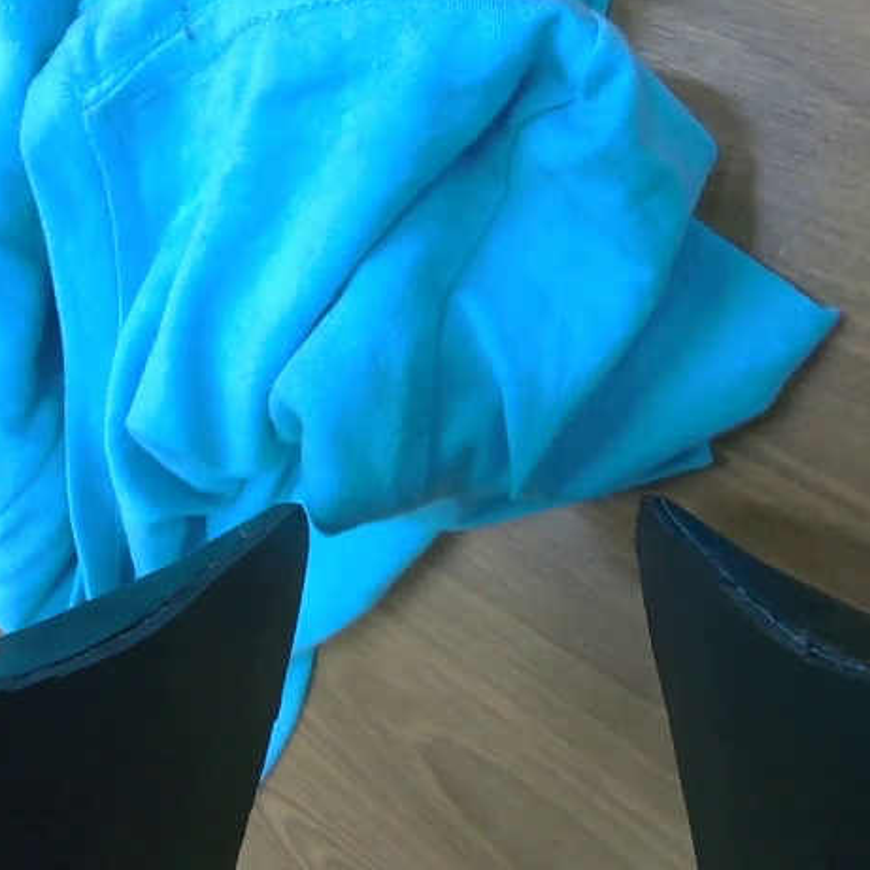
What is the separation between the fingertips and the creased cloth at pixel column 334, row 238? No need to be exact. 59 millimetres
